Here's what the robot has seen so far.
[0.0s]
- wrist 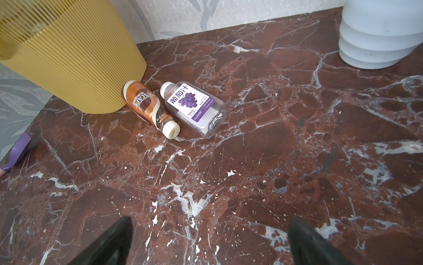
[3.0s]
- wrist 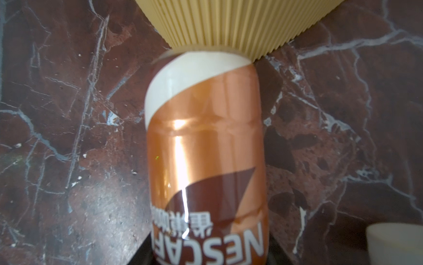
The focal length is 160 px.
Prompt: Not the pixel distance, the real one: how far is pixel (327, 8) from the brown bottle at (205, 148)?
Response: 14.1 centimetres

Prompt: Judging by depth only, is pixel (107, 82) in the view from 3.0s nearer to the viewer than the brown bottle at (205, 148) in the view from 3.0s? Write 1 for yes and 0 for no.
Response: 0

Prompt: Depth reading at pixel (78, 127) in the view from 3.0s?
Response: 12.8 centimetres

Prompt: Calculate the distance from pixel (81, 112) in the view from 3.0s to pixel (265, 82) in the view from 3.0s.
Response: 14.9 centimetres

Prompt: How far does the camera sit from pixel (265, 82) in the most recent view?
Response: 12.7 centimetres

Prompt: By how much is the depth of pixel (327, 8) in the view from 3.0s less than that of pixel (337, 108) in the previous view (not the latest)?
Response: 14.7 centimetres

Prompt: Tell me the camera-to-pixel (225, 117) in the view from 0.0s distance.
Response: 31.2 centimetres

